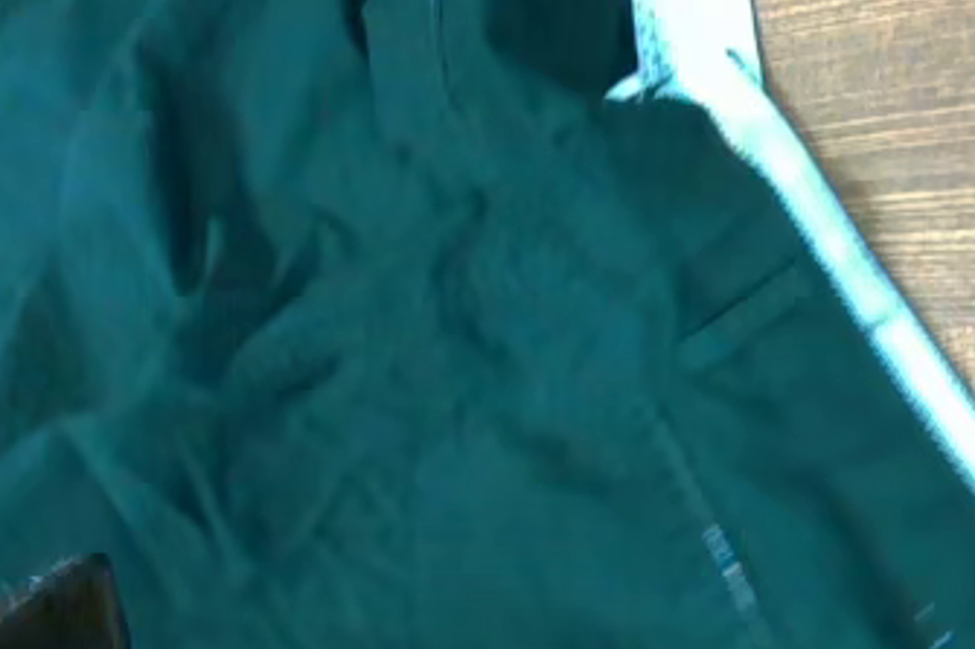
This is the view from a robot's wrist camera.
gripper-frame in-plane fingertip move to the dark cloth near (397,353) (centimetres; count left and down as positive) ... 8.2, 11.9
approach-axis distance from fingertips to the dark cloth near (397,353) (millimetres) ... 255
